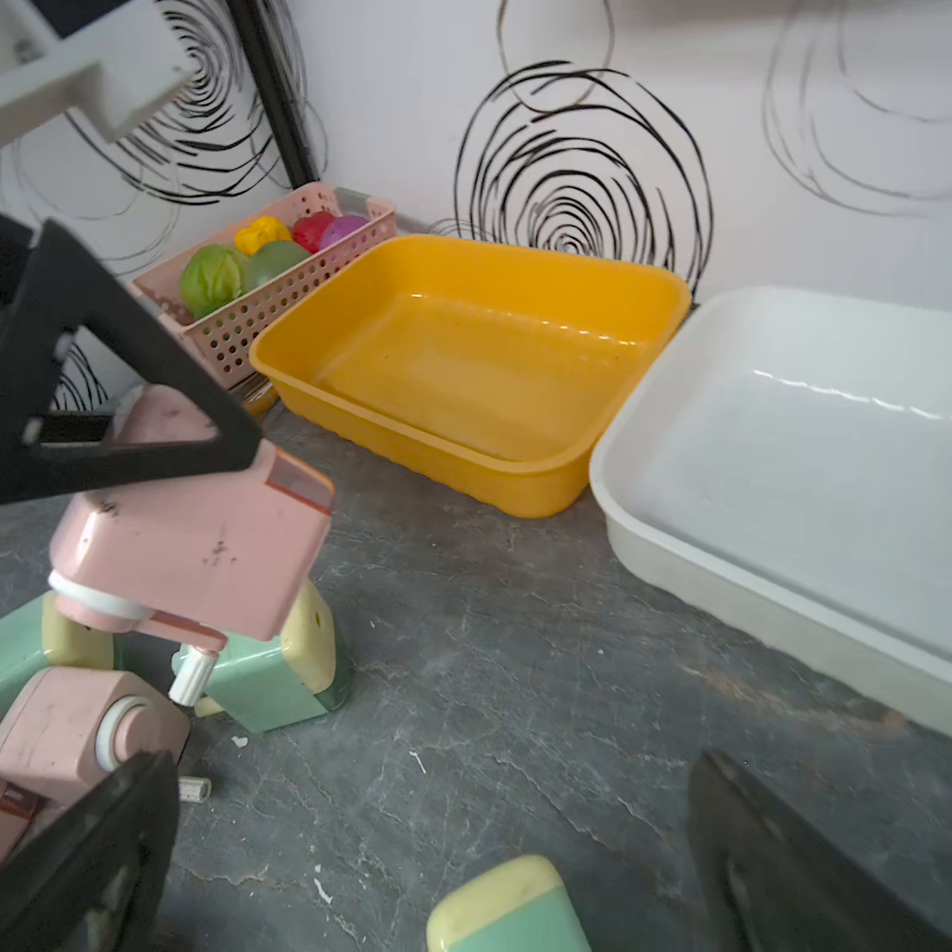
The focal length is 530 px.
> Is the gripper currently to the right of the pale pink pencil sharpener near x=184, y=560, so that it must move left?
yes
> Question for the scene: gripper goes 4.6 cm ahead in its facing direction — is the pale pink pencil sharpener near x=184, y=560 still beyond it?
yes
